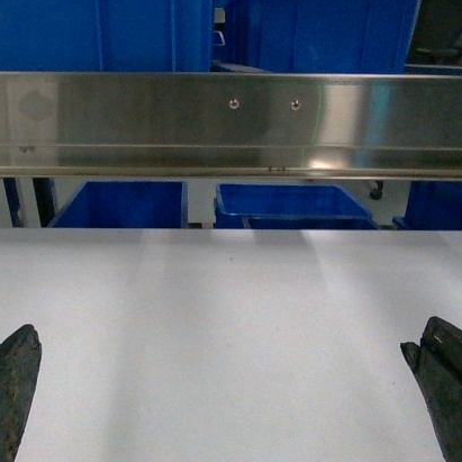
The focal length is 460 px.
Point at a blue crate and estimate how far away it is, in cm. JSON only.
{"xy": [309, 20], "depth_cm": 84.3}
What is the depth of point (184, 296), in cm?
42.7
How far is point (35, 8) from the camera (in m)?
0.389
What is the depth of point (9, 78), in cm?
39.4
